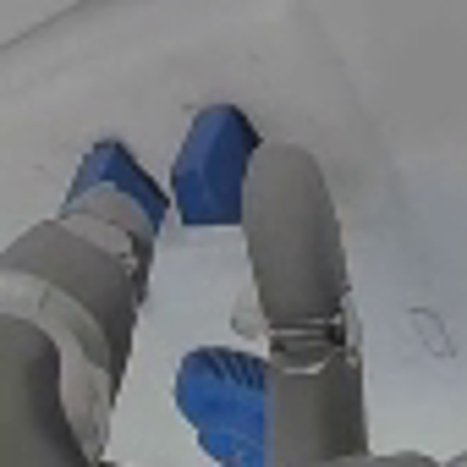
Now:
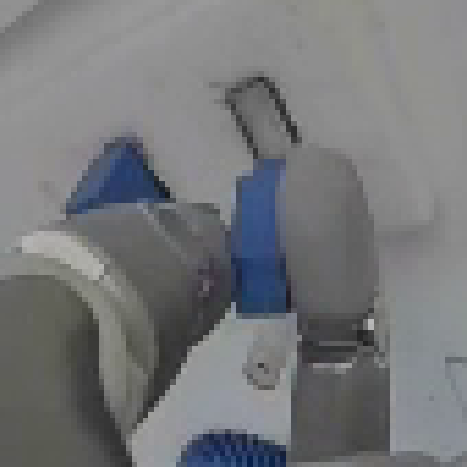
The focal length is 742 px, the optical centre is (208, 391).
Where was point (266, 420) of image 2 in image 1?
[255, 354]
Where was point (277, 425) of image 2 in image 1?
[265, 347]
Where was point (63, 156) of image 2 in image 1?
[54, 147]
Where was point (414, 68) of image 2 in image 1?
[371, 95]
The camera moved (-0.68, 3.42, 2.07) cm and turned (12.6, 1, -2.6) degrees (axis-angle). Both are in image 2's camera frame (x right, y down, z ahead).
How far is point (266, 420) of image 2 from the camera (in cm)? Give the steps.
Same point in image 1: (255, 354)
Lens distortion: too large to triangulate
Depth by eye ≈ 22.0 cm
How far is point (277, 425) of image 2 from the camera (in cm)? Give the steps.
Same point in image 1: (265, 347)
Lens distortion: too large to triangulate
Depth by eye ≈ 22.0 cm
